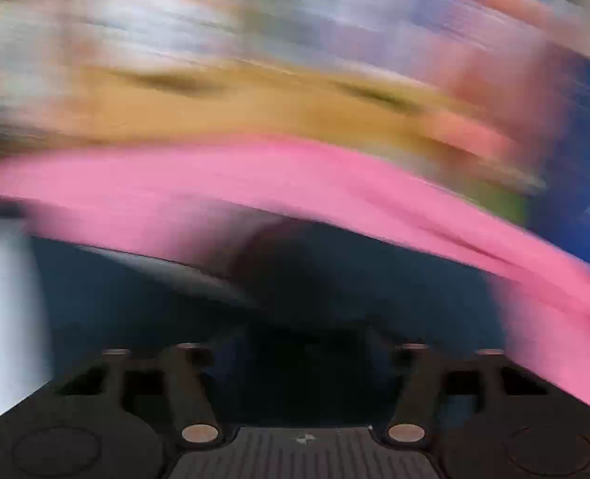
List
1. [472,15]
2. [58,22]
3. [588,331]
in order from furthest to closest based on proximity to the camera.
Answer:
[472,15]
[58,22]
[588,331]

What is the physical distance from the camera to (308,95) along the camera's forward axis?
0.352 meters

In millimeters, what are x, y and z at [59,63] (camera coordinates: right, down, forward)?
(-251, -188, 278)

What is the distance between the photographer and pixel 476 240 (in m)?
0.248

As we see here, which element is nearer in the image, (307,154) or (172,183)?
(172,183)

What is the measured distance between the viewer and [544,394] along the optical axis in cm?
6.0

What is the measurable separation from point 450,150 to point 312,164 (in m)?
0.154

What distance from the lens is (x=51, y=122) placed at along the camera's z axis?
304 mm

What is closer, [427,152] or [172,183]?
[172,183]

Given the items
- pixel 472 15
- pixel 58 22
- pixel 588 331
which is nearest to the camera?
pixel 588 331

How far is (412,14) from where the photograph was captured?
34.7cm

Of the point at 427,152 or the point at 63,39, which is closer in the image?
the point at 63,39

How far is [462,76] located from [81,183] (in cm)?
44.7

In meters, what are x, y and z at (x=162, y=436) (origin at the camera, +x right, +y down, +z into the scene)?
(-0.025, 0.036, 0.054)

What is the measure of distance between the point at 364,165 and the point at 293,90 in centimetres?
11.1

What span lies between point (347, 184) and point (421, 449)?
0.911ft

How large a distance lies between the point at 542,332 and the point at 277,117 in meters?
0.316

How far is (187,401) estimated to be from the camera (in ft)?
0.216

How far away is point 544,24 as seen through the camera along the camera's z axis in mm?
233

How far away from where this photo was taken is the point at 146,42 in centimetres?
29.1

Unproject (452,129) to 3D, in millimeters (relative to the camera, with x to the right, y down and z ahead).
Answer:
(158, -112, 317)

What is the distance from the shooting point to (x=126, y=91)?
12.08 inches

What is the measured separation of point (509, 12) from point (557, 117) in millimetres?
183
